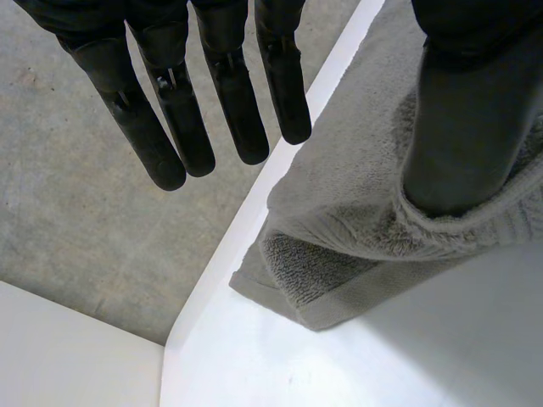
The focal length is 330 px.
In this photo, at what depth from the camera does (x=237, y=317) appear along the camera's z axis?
383 mm

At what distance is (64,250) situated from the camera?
0.579 m

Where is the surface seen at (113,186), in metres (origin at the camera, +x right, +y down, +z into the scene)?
(-0.281, -0.036, 0.587)

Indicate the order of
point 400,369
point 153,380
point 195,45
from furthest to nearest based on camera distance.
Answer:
point 195,45, point 153,380, point 400,369

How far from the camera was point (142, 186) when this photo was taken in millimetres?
599

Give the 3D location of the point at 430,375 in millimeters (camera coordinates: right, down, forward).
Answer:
(73, 78, 152)

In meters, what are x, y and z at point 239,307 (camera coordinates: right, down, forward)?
(-0.038, 0.119, 0.393)

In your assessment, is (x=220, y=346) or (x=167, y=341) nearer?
(x=220, y=346)

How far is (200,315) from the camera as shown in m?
0.513

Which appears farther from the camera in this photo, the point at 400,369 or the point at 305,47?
the point at 305,47

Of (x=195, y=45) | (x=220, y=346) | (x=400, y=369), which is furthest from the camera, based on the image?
(x=195, y=45)

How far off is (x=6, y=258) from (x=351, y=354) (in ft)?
2.010

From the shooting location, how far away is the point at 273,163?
1.952 feet

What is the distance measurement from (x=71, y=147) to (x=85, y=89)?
3.95 inches

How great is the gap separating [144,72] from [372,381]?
0.582 meters

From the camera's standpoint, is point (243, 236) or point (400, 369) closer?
point (400, 369)

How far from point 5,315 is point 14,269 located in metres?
0.119

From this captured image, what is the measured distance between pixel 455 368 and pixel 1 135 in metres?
0.675

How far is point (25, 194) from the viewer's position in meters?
0.554

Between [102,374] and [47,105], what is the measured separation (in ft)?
1.419

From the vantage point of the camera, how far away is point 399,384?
16.3 centimetres

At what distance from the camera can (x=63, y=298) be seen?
588mm

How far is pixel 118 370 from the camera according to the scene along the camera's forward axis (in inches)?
19.15
